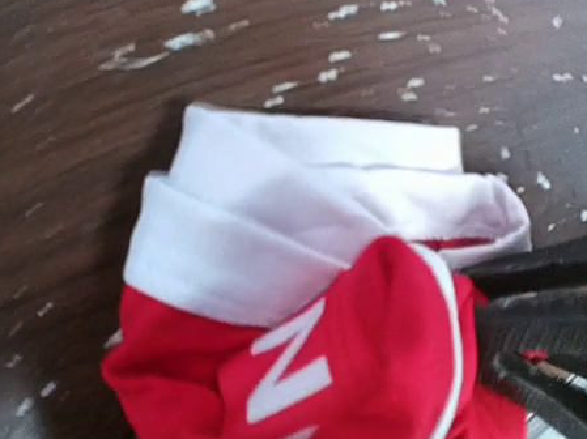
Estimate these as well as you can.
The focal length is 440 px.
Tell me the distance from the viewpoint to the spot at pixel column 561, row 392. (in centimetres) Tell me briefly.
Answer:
8.6 centimetres, roughly.
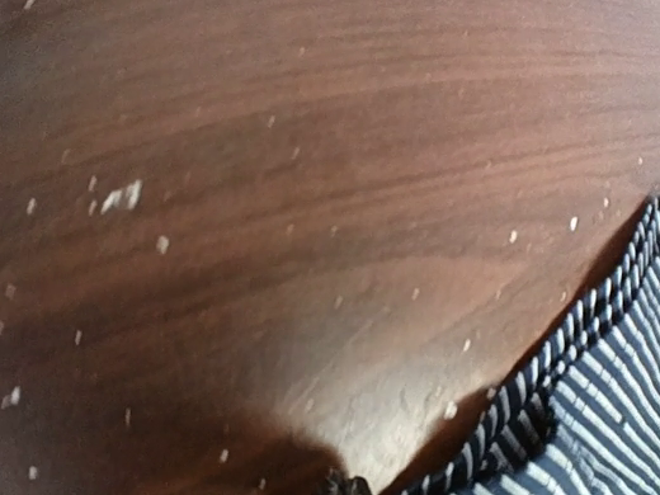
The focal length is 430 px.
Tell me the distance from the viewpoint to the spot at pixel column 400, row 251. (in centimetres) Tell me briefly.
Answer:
10.1 centimetres, roughly.
